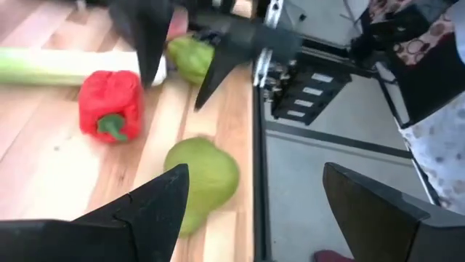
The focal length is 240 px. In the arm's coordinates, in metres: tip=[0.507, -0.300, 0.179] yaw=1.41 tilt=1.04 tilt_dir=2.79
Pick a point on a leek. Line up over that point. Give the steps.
Leek: pixel (31, 66)
Where the gripper would land: (195, 251)
Error right in the picture: about -0.217 m
Error up in the picture: about 0.177 m
Picture right, in the arm's axes = (cos(yaw), sin(yaw)) = (cos(1.41), sin(1.41)) = (0.160, 0.987)
Picture up, in the arm's axes = (-sin(yaw), cos(yaw)) = (-0.987, 0.160)
Move = error right * picture right + error up * picture up = -0.217 * (0.160, 0.987) + 0.177 * (-0.987, 0.160) = (-0.209, -0.186) m
Goal = tip + move = (0.507, -0.300) + (-0.209, -0.186) = (0.298, -0.486) m
Distance to move = sqrt((-0.209)^2 + (-0.186)^2) = 0.280 m
Lined up before the move (within 0.02 m)? 0.280 >= 0.02, so no
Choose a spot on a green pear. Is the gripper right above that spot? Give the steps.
Green pear: pixel (213, 168)
Where the gripper would land: (195, 251)
Error right in the picture: about 0.001 m
Error up in the picture: about 0.062 m
Picture right, in the arm's axes = (cos(yaw), sin(yaw)) = (cos(1.41), sin(1.41)) = (0.160, 0.987)
Picture up, in the arm's axes = (-sin(yaw), cos(yaw)) = (-0.987, 0.160)
Move = error right * picture right + error up * picture up = 0.001 * (0.160, 0.987) + 0.062 * (-0.987, 0.160) = (-0.061, 0.011) m
Goal = tip + move = (0.507, -0.300) + (-0.061, 0.011) = (0.446, -0.289) m
Distance to move = sqrt((-0.061)^2 + 0.011^2) = 0.062 m
Lined up (within 0.02 m)? 0.062 >= 0.02, so no
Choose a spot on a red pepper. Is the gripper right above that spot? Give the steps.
Red pepper: pixel (110, 100)
Where the gripper would land: (195, 251)
Error right in the picture: about -0.113 m
Error up in the picture: about 0.126 m
Picture right, in the arm's axes = (cos(yaw), sin(yaw)) = (cos(1.41), sin(1.41)) = (0.160, 0.987)
Picture up, in the arm's axes = (-sin(yaw), cos(yaw)) = (-0.987, 0.160)
Move = error right * picture right + error up * picture up = -0.113 * (0.160, 0.987) + 0.126 * (-0.987, 0.160) = (-0.142, -0.091) m
Goal = tip + move = (0.507, -0.300) + (-0.142, -0.091) = (0.365, -0.391) m
Distance to move = sqrt((-0.142)^2 + (-0.091)^2) = 0.169 m
Lined up (within 0.02 m)? 0.169 >= 0.02, so no
